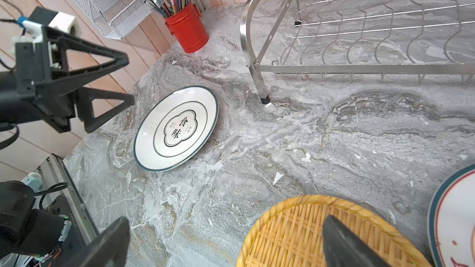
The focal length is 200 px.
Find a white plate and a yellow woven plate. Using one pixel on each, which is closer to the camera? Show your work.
White plate: at (177, 127), depth ~ 43.3 cm
Yellow woven plate: at (281, 262), depth ~ 21.1 cm
Compare the depths: 21.1 < 43.3
Closer: yellow woven plate
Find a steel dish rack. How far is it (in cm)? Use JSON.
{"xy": [454, 15], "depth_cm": 31.9}
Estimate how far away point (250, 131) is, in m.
0.347
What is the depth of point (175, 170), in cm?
36.1
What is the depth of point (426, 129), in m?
0.240
